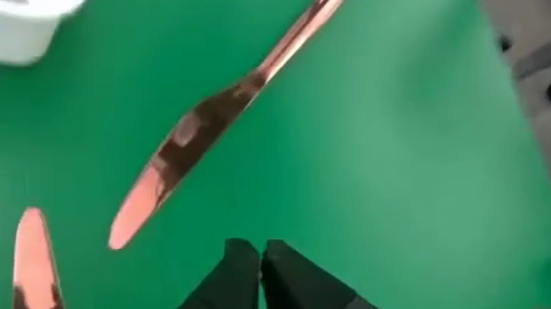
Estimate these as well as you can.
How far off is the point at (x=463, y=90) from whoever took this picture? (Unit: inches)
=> 13.7 inches
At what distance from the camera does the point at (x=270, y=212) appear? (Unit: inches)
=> 8.4 inches
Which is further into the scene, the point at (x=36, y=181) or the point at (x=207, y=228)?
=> the point at (x=207, y=228)
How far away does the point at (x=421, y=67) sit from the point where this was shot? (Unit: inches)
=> 13.1 inches
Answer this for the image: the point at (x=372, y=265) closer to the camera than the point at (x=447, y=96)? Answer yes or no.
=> yes
